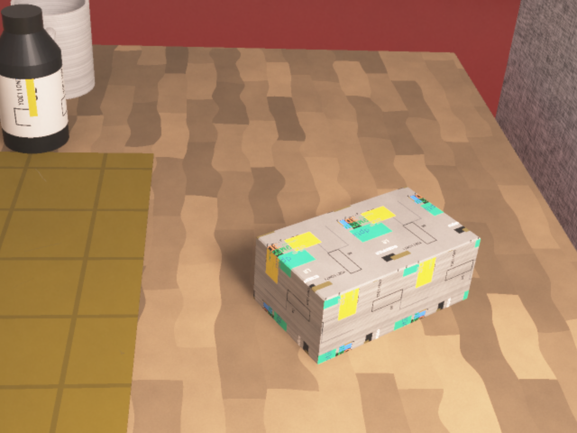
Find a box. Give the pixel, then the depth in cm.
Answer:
(362, 271), 49.3 cm

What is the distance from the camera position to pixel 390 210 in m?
0.550

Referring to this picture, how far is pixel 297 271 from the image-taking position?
490mm

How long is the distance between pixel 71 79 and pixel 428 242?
0.391 meters

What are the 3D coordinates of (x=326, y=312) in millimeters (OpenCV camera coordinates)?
(22, 54, 477)

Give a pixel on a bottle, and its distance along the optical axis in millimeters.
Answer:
[30, 83], 644 millimeters

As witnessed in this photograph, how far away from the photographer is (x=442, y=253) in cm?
51.5

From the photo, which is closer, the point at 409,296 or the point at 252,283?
the point at 409,296

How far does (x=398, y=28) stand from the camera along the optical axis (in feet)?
9.113

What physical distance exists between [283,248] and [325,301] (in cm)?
5.2

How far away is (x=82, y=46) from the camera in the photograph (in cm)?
75.0

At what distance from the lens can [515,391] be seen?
0.490 m

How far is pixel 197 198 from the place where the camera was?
641 millimetres

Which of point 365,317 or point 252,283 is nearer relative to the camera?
point 365,317

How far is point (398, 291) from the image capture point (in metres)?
0.508

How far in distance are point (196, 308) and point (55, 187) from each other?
177mm

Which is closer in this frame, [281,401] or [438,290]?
[281,401]

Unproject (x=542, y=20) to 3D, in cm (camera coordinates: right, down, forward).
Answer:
(25.2, -19.4, 83.9)

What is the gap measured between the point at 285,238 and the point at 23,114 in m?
0.265
